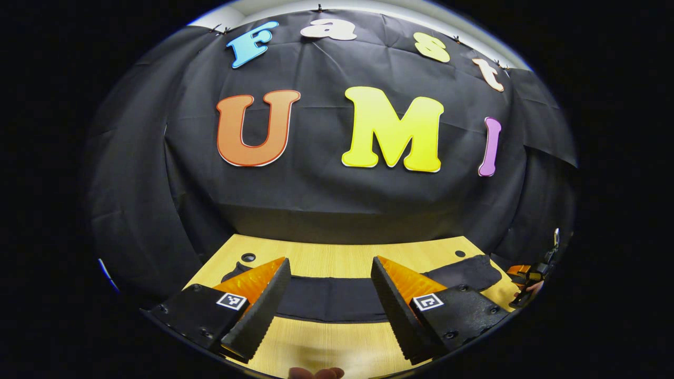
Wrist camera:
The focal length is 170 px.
Looking at this photo, what's the depth of point (x=223, y=262)?
=> 44.1 cm.
Which one's nearer, point (x=241, y=284) or the dark jeans at (x=337, y=300)?
=> Point (x=241, y=284).
Is point (x=347, y=161) less than 100 cm away from where the picture was taken? Yes or no?
=> Yes.
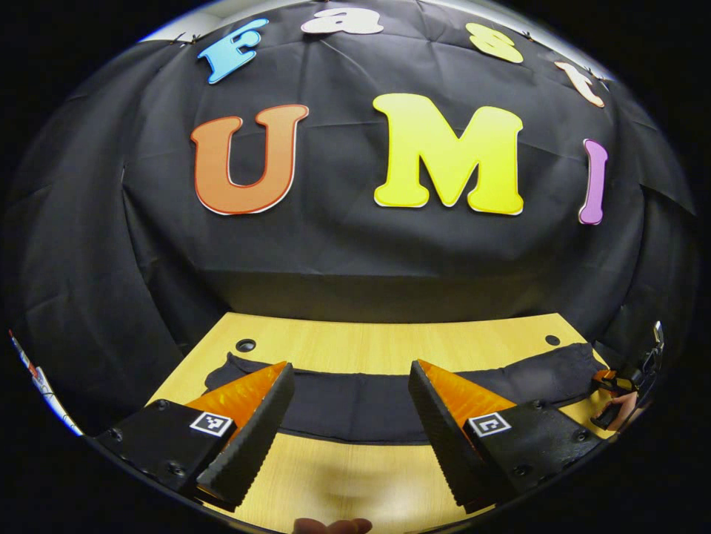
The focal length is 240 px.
Looking at this photo, what's the depth of the dark jeans at (x=345, y=404)?
=> 35.7 cm.
Which one's nearer, the light wooden table at (x=375, y=345) or point (x=452, y=201)?
=> Point (x=452, y=201).
Is the black cloth wall at (x=360, y=245) less than 30 cm away from where the picture was taken? Yes or no?
=> No.
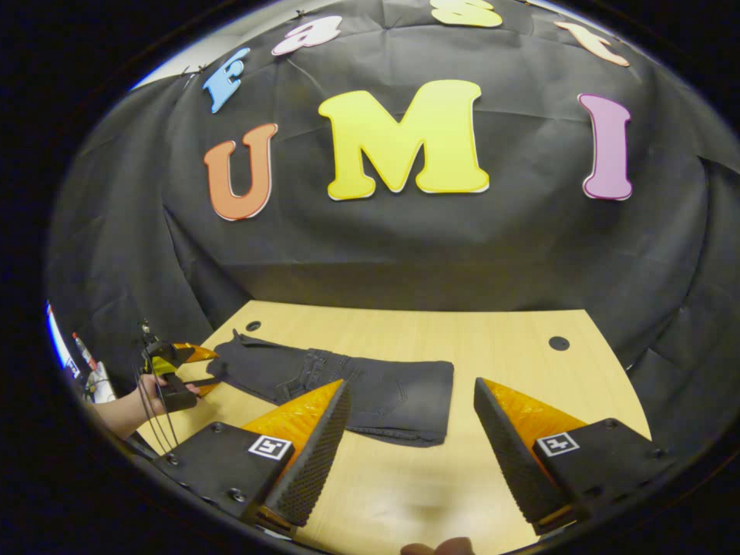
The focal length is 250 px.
Looking at this photo, what's the depth of the light wooden worktop at (x=455, y=339)?
=> 53.8 cm.
Which one's nearer, point (x=308, y=345) or the dark denim jeans at (x=396, y=396)?
=> The dark denim jeans at (x=396, y=396).
Is point (x=515, y=363) less than 18 cm away from where the picture was taken? Yes or no?
=> No.
